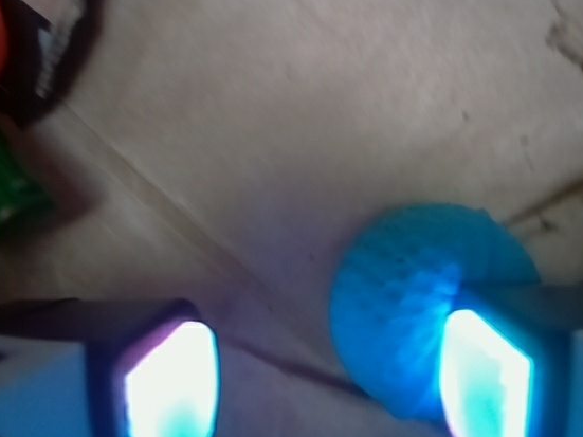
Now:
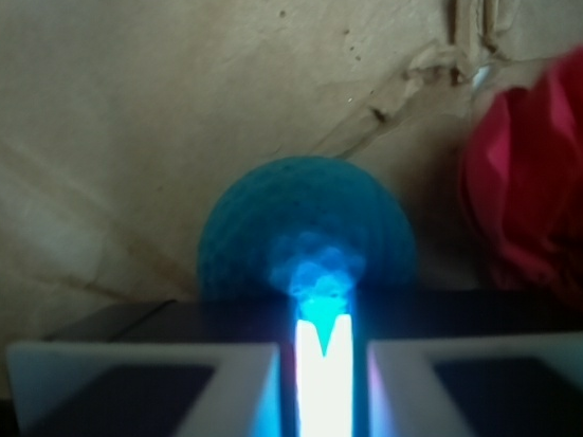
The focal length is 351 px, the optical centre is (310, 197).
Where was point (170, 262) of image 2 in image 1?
[308, 328]
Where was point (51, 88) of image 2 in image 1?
[226, 152]
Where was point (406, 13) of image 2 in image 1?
out of view
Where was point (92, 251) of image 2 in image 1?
[235, 306]
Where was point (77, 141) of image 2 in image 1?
[243, 205]
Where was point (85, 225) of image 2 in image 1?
[233, 282]
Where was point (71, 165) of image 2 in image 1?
[232, 226]
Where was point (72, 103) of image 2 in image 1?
[245, 169]
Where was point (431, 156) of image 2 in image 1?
[582, 266]
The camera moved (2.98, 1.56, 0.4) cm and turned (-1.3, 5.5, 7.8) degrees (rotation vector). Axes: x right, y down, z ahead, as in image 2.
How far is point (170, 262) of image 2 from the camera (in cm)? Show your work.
In image 1: (308, 328)
Lens distortion: small
With the camera's turn undone = (308, 328) rotated by (1.3, -5.5, -7.8) degrees = (292, 321)
Shift in x = 292 − 170 = 122 px
Pixels from centre = 292 − 310 = -18 px
Depth = (focal length × move right − pixels from centre × move ahead) ÷ shift = (351 × 2.98 − (-18) × 0.4) ÷ 122 = (1045.98 − (-7.2)) ÷ 122 = 1053.18 ÷ 122 = 8.6 cm
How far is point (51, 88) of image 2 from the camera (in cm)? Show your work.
In image 1: (226, 152)
Lens distortion: too large to triangulate
Estimated depth ≈ 7.4 cm
